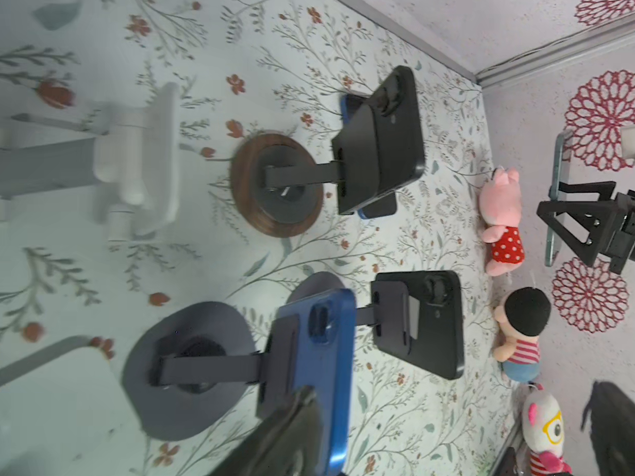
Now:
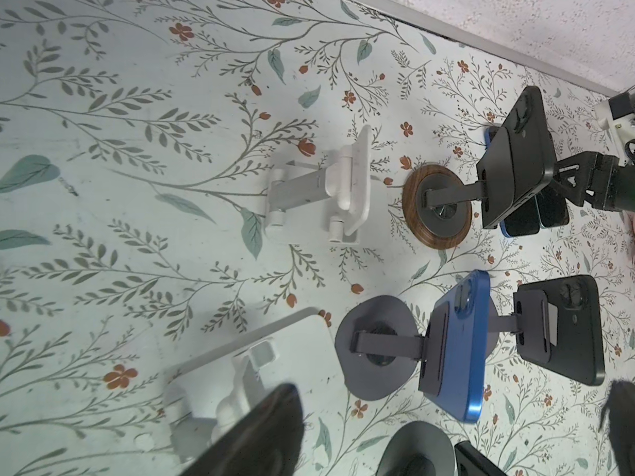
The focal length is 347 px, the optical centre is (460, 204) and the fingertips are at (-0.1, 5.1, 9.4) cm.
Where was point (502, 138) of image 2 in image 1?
[365, 117]
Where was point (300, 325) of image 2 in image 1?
[52, 368]
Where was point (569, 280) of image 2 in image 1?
[433, 275]
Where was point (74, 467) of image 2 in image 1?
out of view
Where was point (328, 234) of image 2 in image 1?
[105, 229]
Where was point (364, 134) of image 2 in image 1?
[166, 91]
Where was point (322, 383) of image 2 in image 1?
[100, 440]
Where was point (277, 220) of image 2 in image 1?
out of view
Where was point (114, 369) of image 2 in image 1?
out of view
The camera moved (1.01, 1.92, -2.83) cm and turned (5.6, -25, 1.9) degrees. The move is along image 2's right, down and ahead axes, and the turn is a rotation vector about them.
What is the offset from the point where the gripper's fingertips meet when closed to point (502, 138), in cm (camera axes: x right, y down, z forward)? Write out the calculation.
In image 1: (365, 117)
Lens distortion: small
With the camera's turn undone = (365, 117) rotated by (-5.6, 25, -1.9) degrees = (517, 155)
Disparity in y = 155 − 138 = 17 px
Pixels from centre = 155 − 204 = -49 px
Depth = (focal length × move down − pixels from centre × move ahead) / disparity = (347 × 1.92 − (-49) × (-2.83)) / 17 = (666.24 − 138.67) / 17 = 527.57 / 17 = 31.0 cm
Right of the camera ≈ 3.8 cm
Down from the camera ≈ -5.5 cm
Offset = (right, down, depth) − fingertips = (3.8, -5.5, 31.0) − (-0.1, 5.1, 9.4) = (3.9, -10.6, 21.6) cm
Would the fingertips close on that exact spot? no
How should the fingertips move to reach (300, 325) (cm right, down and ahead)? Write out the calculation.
In image 1: (52, 368)
Lens distortion: small
With the camera's turn undone = (52, 368) rotated by (-5.6, 25, -1.9) degrees = (296, 364)
Disparity in y = 364 − 325 = 39 px
Pixels from centre = 364 − 204 = 160 px
Depth = (focal length × move down − pixels from centre × move ahead) / disparity = (347 × 1.92 − 160 × (-2.83)) / 39 = (666.24 − (-452.8)) / 39 = 1119.04 / 39 = 28.7 cm
Right of the camera ≈ -13.2 cm
Down from the camera ≈ 9.4 cm
Offset = (right, down, depth) − fingertips = (-13.2, 9.4, 28.7) − (-0.1, 5.1, 9.4) = (-13.1, 4.3, 19.3) cm
Would the fingertips close on that exact spot? no
